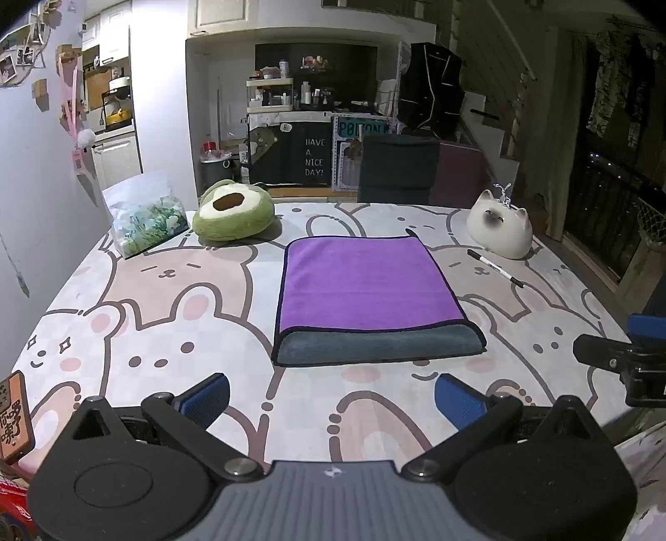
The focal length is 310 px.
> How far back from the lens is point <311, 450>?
0.300 m
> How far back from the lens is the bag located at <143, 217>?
0.566 m
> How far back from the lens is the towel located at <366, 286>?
0.510 m
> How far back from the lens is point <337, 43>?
1.762 m
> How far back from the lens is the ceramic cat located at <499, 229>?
0.605 m
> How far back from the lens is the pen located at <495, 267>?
0.585 m
